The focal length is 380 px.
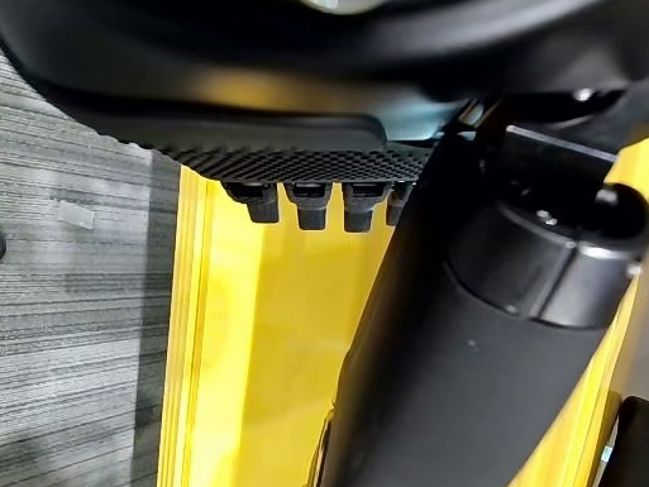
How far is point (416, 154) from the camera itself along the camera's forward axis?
0.300ft

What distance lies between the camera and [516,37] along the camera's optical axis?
4.8 cm

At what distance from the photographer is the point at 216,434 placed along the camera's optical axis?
1.810 ft

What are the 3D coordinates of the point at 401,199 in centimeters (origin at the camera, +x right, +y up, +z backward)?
(3.4, 1.9, -16.6)

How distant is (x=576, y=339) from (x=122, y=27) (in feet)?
0.284

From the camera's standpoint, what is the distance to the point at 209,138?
0.073 m

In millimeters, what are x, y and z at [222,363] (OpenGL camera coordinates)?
(-143, -169, -539)

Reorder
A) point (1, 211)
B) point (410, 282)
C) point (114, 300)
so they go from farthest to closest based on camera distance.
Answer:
point (114, 300) → point (1, 211) → point (410, 282)

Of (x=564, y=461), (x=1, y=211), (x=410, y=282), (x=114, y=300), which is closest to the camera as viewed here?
(x=410, y=282)

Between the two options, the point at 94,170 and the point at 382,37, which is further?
the point at 94,170

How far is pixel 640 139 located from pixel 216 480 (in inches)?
25.84

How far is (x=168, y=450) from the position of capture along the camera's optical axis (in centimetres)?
56.5

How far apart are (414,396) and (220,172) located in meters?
0.077

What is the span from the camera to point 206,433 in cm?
54.5

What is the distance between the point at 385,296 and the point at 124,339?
590mm

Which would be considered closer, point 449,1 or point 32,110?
point 449,1

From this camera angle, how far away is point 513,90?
0.056 m

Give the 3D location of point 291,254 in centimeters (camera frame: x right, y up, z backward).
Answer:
(-4.7, -1.7, -55.3)

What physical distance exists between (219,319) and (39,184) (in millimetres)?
277

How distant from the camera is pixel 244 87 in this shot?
0.196 ft

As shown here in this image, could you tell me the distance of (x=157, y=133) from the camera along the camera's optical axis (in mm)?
71

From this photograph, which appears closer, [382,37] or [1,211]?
[382,37]

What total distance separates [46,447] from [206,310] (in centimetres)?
29.5
